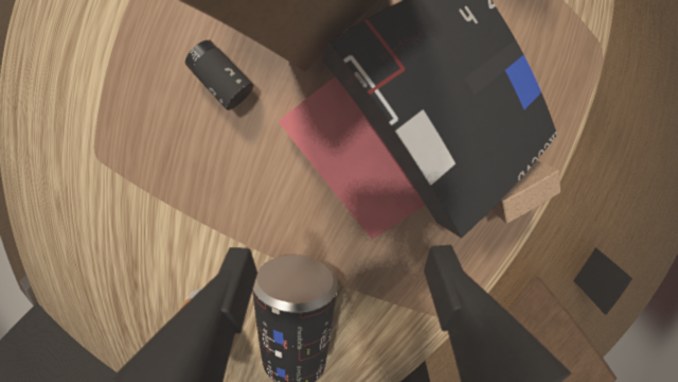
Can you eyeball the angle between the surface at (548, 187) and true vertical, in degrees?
90 degrees
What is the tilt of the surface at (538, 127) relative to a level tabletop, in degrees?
14 degrees
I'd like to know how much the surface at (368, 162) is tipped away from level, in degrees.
0 degrees
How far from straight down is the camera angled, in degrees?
20 degrees
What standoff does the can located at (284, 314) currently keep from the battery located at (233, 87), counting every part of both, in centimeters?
12.0 cm
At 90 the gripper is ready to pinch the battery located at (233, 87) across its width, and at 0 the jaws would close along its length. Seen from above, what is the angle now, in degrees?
48 degrees
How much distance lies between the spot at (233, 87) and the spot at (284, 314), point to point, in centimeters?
15.4 cm
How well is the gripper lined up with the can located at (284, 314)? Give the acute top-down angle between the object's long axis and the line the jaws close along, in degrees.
83 degrees
